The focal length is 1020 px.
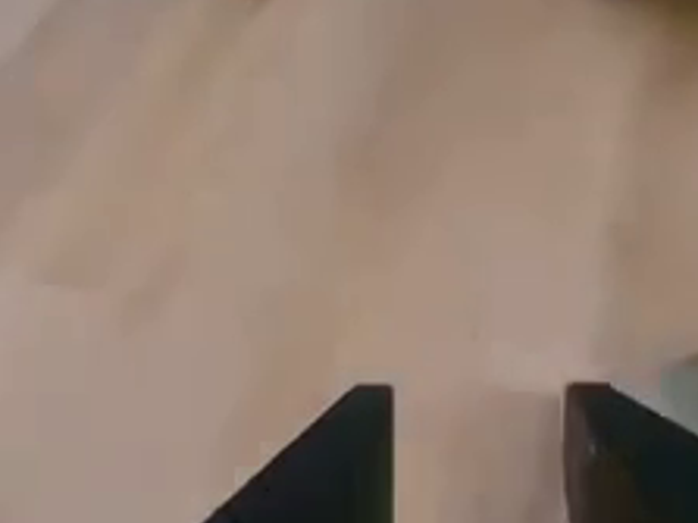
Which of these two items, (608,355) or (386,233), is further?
(386,233)

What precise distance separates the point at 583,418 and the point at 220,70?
0.935ft

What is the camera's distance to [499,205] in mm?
312

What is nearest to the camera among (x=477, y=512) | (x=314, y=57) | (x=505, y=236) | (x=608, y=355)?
(x=477, y=512)

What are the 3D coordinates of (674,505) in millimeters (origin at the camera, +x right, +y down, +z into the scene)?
(25, 18, 75)

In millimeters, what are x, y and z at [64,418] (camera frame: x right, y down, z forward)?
(-75, 41, 272)

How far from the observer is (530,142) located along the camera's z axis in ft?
1.080

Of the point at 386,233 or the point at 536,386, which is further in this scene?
the point at 386,233

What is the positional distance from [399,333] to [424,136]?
0.080 meters

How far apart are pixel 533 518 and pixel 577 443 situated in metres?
0.156

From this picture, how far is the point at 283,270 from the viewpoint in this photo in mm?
300

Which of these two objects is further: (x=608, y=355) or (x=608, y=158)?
(x=608, y=158)

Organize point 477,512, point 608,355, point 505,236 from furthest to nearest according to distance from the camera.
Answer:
point 505,236 > point 608,355 > point 477,512

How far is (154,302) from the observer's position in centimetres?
29.6

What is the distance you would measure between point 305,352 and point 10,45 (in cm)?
18.0

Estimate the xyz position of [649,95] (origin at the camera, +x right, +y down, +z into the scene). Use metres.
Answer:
(0.103, -0.057, 0.341)

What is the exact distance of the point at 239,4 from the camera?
1.265ft

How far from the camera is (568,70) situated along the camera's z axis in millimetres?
351

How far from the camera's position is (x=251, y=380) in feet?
0.905

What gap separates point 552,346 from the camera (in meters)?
0.278

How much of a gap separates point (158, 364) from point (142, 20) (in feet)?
0.519

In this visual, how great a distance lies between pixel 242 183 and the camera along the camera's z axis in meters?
0.324

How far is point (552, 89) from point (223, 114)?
0.112 metres
